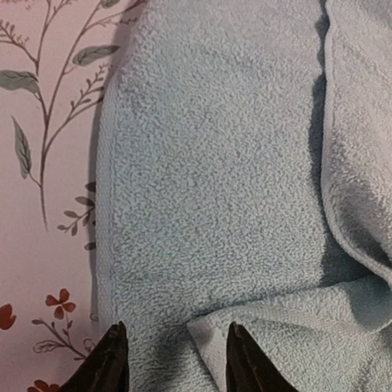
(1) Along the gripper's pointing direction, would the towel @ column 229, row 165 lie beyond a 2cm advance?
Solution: Yes.
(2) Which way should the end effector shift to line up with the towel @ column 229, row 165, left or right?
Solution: Right, I think.
